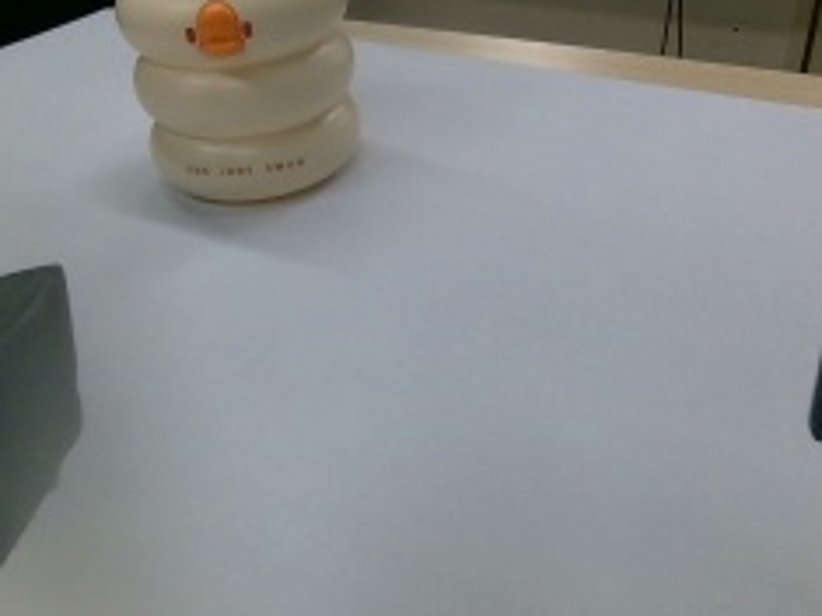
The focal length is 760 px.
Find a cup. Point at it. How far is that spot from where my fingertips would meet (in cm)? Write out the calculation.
Where the fingertips would meet: pixel (433, 285), depth ≈ 11.2 cm
Cup: pixel (243, 71), depth ≈ 31.1 cm
Ahead = object depth − fingertip depth = 31.1 − 11.2 = 19.9 cm
Right of the fingertips ≈ -6.2 cm
Down from the fingertips ≈ -7.6 cm
Straight-line distance = √(ahead² + right² + down²) = √(19.9² + (-6.2)² + (-7.6)²) = 22.2 cm
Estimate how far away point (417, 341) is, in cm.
25.7
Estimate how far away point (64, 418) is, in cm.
8.3
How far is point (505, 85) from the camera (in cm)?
44.2
